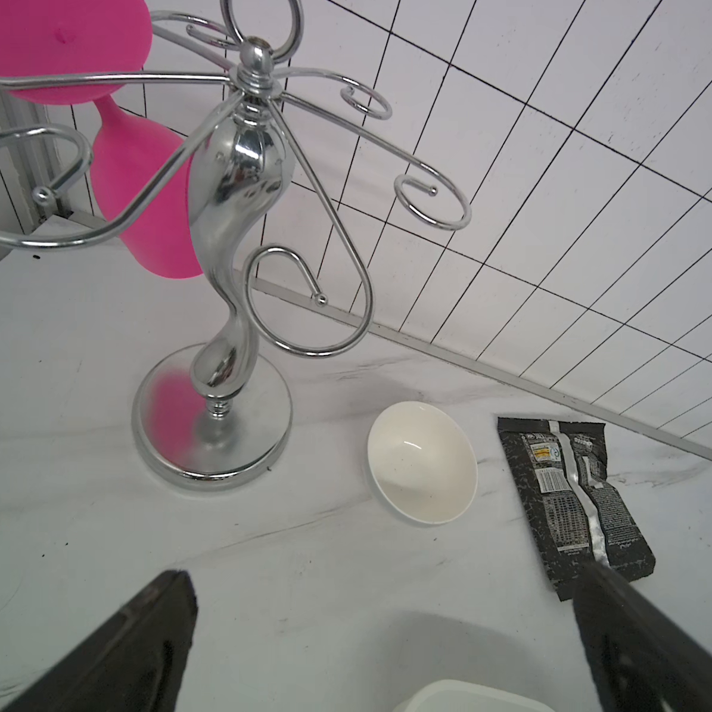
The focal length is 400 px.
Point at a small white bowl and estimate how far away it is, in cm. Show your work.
Position in the image: (422, 460)
Edges: (381, 495), (462, 430)
Span in pixels = sqrt((462 - 381)**2 + (495 - 430)**2) = 104 px
Physical span ~ 10.7 cm
Distance = focal length * physical span / span in pixels = 400 * 10.7 / 104 = 41.2 cm
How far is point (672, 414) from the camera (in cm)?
65.1
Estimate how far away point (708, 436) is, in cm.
67.8
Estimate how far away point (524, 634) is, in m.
0.403
